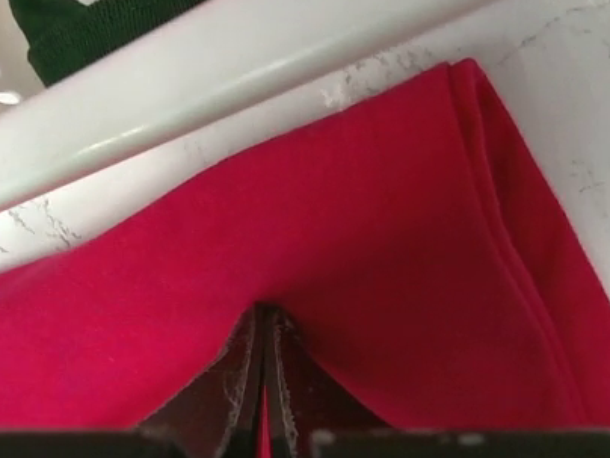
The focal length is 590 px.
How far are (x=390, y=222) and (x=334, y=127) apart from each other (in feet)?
0.082

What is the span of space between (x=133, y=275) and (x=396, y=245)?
0.073 metres

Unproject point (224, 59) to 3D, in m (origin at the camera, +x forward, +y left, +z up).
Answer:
(0.052, 0.007, 0.015)

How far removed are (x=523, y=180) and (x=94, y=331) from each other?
0.122 metres

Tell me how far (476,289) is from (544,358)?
2.0 centimetres

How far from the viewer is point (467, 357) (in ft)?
0.428

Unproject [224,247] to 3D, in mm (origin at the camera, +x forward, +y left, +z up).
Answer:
(147, 20, -5)

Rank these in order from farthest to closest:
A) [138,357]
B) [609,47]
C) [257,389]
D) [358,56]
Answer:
1. [138,357]
2. [609,47]
3. [257,389]
4. [358,56]

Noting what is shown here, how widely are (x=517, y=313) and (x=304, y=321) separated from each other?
4.8 cm

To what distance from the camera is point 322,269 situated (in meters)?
0.138

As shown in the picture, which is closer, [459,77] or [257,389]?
[257,389]

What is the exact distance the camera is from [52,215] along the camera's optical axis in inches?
7.14

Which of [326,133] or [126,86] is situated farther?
[326,133]

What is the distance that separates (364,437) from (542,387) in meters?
0.104

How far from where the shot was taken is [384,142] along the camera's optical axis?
130 millimetres

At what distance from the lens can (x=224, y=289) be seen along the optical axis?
15.0 centimetres

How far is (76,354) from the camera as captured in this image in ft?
0.568

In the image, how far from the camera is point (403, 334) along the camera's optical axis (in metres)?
0.135

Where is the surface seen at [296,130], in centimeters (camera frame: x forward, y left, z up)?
(14.0, 0.2, 2.3)

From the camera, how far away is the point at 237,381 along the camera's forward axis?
96 mm

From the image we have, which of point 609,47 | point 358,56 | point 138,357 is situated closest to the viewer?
point 358,56

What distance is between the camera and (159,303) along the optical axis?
15.8 centimetres

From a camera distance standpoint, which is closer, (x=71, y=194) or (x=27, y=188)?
(x=27, y=188)
